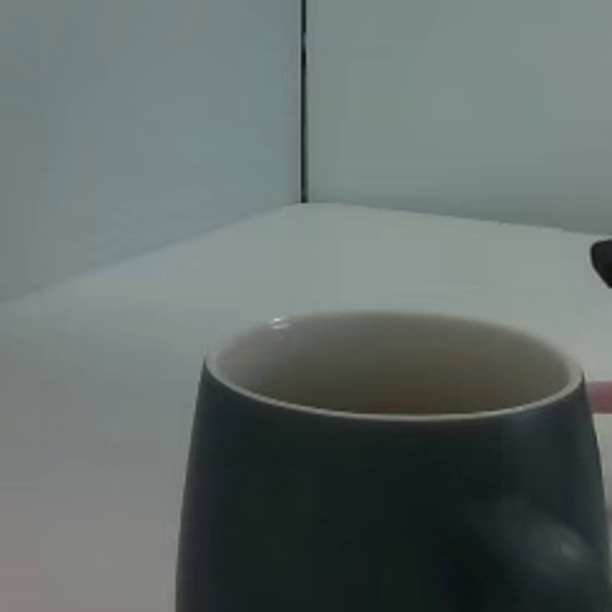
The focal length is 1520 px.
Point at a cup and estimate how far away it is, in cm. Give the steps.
Location: (397, 517)
Endpoints: (186, 497), (603, 497)
Size in the image = 603 - 186 = 417 px
Physical size ~ 8.1 cm
Depth = focal length * physical size / size in the image = 1520 * 8.1 / 417 = 29.5 cm
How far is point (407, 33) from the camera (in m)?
0.94
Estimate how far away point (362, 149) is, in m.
0.96
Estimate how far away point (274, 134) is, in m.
0.94
